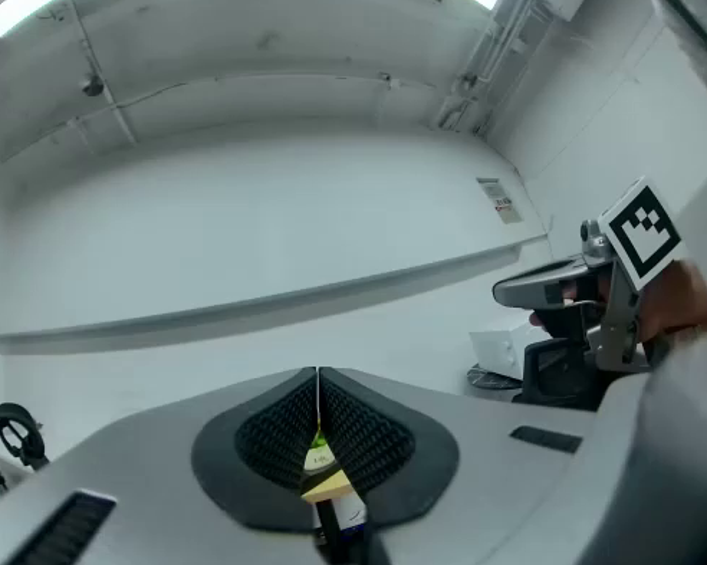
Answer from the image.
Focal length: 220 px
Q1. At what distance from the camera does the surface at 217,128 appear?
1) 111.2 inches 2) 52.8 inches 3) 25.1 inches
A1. 2

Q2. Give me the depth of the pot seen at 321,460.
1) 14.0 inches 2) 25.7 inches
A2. 2

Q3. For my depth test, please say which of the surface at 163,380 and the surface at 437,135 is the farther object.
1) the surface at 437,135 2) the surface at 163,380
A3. 1

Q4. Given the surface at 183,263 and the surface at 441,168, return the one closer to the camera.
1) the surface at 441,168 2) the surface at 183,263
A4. 2

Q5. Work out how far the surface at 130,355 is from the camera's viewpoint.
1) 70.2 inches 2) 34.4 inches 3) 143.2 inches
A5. 2

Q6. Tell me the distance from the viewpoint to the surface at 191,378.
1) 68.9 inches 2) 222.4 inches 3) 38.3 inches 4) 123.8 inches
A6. 3

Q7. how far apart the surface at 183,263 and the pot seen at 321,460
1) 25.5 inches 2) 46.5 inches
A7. 2

